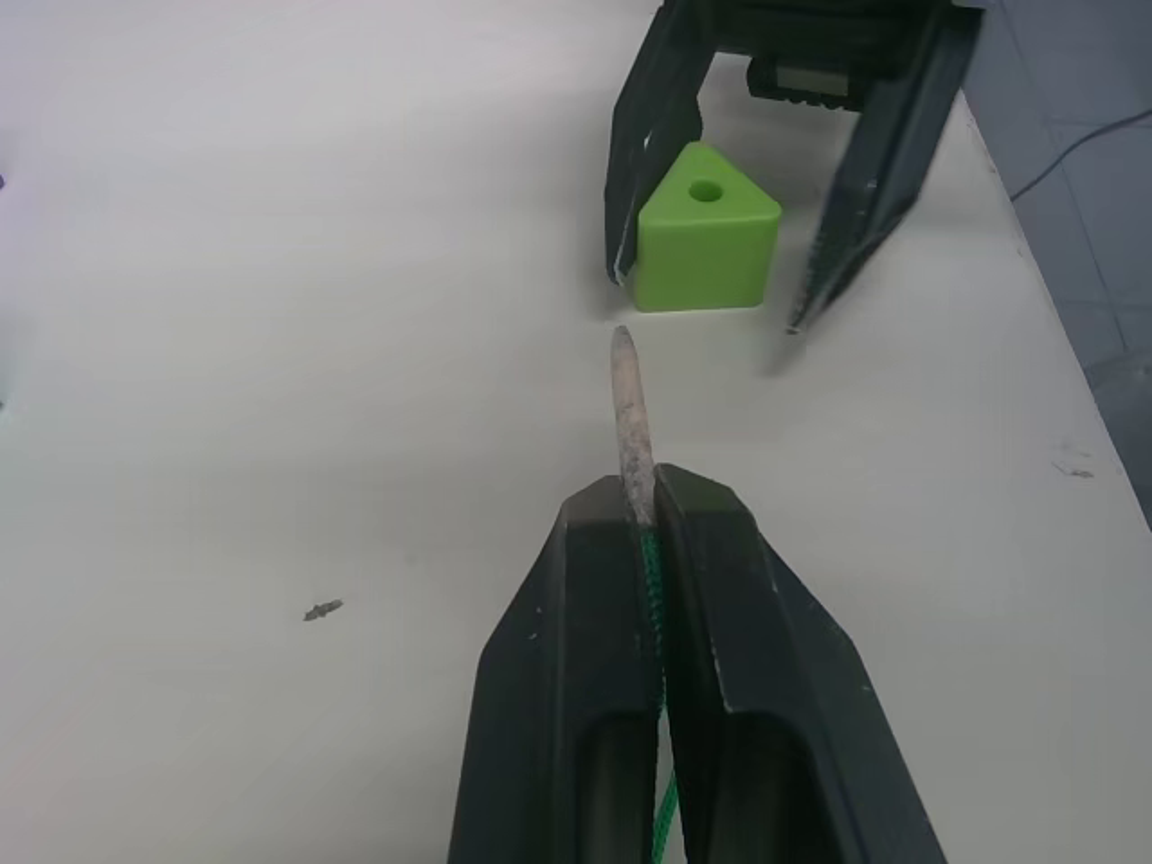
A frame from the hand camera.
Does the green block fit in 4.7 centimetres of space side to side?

yes

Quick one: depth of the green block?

It's roughly 15.2 centimetres from the lens.

